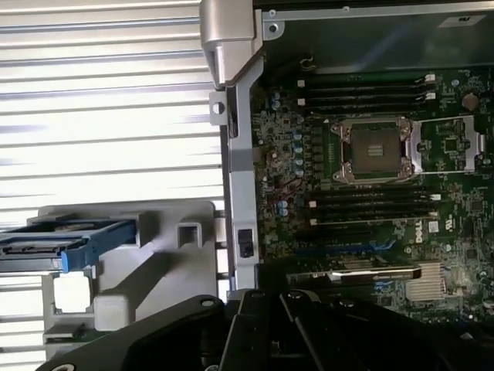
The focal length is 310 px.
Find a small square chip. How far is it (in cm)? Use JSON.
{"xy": [376, 148], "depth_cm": 35.5}
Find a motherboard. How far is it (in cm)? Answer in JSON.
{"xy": [374, 165], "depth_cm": 35.6}
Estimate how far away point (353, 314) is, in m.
0.10
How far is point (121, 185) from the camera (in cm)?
37.7
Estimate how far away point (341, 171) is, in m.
0.35
